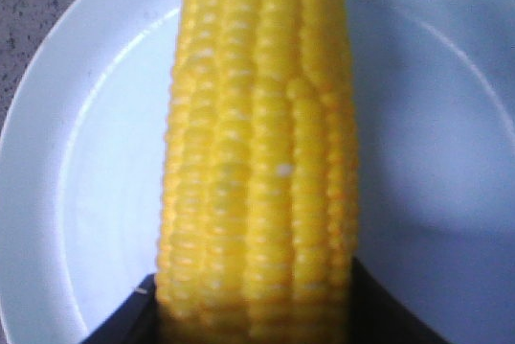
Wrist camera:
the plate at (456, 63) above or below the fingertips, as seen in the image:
above
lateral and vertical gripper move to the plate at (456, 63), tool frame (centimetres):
right by 5.4, up by 5.4
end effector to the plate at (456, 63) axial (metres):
0.035
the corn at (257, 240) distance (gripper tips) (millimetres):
34
